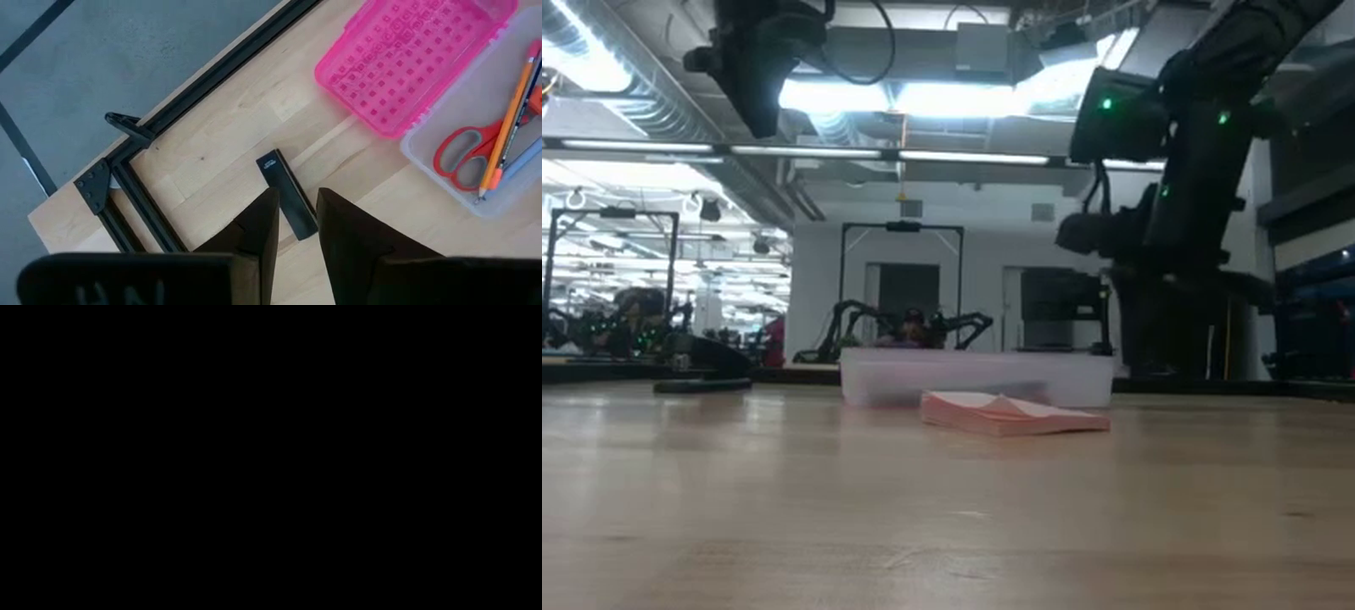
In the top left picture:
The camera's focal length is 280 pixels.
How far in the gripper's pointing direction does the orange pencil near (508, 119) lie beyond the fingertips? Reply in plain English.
The along-axis distance from the fingertips to the orange pencil near (508, 119) works out to 22.7 cm.

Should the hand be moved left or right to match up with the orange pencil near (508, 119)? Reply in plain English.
Relative to my fingers, the orange pencil near (508, 119) is on my right.

